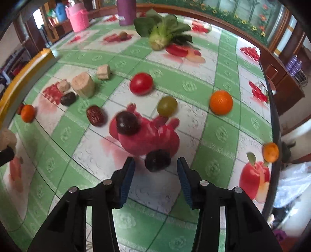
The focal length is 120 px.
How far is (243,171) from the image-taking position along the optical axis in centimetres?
12.3

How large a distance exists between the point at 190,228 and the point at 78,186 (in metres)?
0.141

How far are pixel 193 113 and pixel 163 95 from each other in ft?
0.158

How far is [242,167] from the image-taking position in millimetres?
125

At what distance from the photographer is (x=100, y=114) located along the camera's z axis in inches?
5.21

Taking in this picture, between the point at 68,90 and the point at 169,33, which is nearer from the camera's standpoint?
the point at 68,90

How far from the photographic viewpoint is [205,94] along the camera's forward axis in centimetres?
16.7

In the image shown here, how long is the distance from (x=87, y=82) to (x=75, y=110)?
4.8 cm

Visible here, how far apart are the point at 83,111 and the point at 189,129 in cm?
14.7

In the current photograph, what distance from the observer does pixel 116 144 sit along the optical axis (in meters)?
0.133

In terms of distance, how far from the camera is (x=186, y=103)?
158 mm

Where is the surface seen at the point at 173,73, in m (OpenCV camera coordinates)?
(0.031, -0.093, 0.181)

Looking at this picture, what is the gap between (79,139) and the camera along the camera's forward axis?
0.435ft

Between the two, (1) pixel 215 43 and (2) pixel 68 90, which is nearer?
(2) pixel 68 90

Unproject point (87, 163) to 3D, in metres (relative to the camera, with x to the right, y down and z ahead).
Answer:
(-0.080, 0.040, 0.122)

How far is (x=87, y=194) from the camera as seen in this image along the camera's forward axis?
65 millimetres

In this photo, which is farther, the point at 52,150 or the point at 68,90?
the point at 68,90
